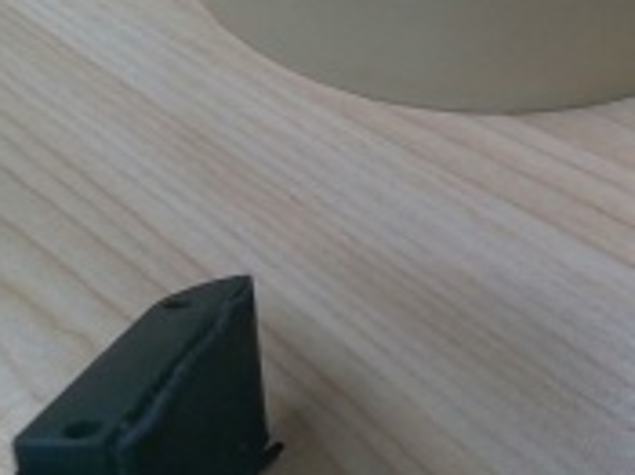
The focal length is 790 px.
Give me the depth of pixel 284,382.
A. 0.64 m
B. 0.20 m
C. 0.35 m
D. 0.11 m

D. 0.11 m

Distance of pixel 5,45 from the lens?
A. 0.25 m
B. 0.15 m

B. 0.15 m

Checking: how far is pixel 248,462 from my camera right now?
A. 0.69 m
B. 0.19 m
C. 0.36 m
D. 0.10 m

D. 0.10 m

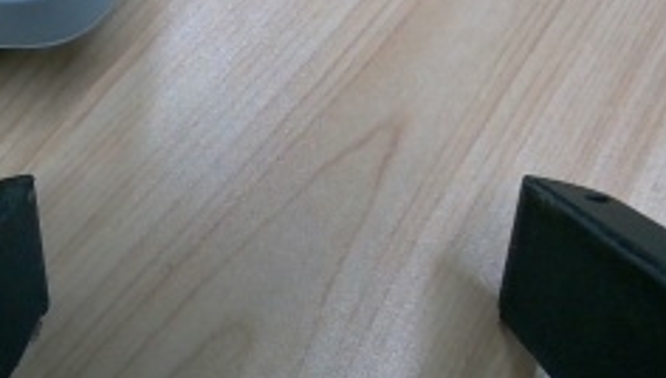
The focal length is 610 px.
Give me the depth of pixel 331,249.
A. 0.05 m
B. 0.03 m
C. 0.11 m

C. 0.11 m

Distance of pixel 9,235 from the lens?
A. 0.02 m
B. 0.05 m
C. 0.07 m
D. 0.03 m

C. 0.07 m

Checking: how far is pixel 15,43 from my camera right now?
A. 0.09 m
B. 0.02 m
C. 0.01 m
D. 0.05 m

A. 0.09 m

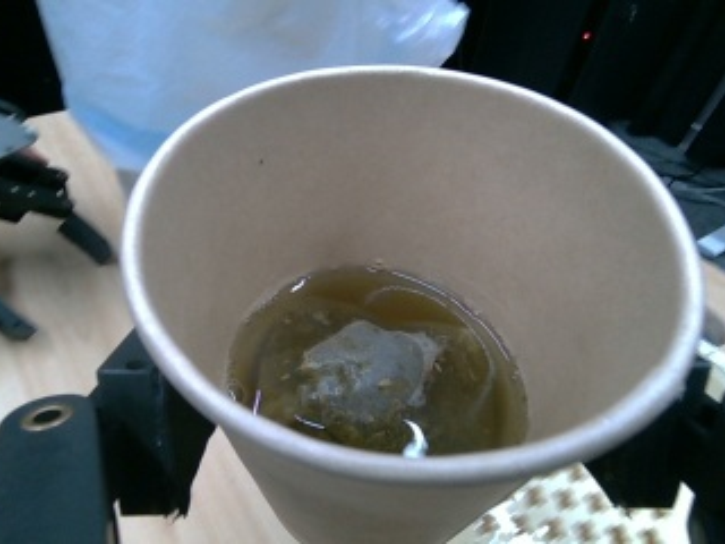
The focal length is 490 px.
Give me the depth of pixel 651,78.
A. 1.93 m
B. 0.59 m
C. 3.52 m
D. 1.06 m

A. 1.93 m

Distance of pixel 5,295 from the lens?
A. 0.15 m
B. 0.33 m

B. 0.33 m

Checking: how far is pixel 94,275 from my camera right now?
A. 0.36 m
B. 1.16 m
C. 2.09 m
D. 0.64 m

A. 0.36 m

